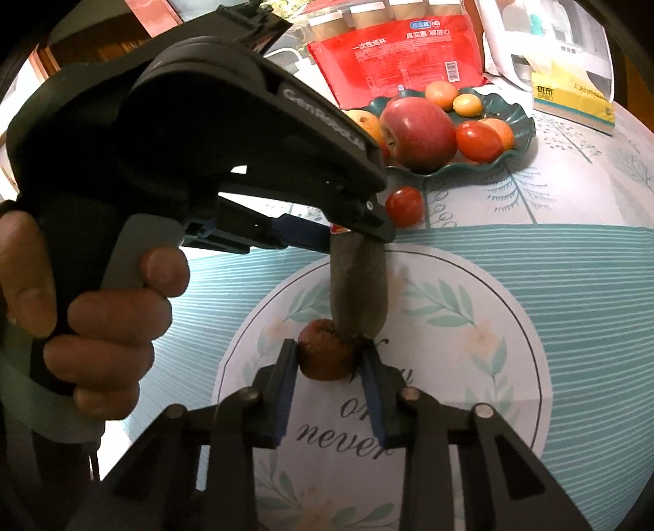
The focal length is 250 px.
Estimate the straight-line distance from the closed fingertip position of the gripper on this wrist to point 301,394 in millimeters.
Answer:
32

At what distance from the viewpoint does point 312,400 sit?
125 millimetres

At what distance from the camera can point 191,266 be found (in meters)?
0.267

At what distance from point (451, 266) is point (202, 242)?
154mm

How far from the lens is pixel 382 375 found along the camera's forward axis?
9.0 centimetres

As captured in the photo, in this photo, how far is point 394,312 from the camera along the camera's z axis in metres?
0.136

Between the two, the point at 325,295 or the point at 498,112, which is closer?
the point at 325,295

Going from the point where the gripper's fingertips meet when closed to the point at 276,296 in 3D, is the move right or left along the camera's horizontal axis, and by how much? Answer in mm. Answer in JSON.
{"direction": "left", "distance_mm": 38}

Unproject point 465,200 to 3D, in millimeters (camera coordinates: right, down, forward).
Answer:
(102, -60, 158)

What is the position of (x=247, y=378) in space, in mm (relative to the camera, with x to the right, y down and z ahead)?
(-53, 64, 149)

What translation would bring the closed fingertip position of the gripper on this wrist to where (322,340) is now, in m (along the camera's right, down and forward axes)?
(-0.004, -0.009, -0.016)

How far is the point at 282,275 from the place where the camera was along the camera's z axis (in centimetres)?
19.0

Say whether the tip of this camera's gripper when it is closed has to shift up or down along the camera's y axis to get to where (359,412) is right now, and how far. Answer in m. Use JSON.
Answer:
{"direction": "down", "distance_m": 0.029}

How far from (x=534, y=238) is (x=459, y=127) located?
9.6cm

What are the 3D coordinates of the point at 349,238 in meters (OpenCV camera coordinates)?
(0.012, -0.023, 0.135)

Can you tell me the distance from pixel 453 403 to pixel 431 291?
6.3 centimetres

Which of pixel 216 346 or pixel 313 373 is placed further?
pixel 216 346

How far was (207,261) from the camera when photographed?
25.6 centimetres

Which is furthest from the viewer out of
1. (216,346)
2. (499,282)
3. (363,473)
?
(216,346)

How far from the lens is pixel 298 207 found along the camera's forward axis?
0.236 m

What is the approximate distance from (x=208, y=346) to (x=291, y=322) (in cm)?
7.9

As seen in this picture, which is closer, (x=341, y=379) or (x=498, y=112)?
(x=341, y=379)

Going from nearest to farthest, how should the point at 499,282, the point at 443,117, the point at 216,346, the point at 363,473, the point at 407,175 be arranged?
1. the point at 363,473
2. the point at 499,282
3. the point at 443,117
4. the point at 216,346
5. the point at 407,175

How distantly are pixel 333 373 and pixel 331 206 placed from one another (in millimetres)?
77

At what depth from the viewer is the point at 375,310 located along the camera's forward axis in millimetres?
116

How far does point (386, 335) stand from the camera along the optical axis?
0.426ft

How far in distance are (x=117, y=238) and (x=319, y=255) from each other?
0.475 feet
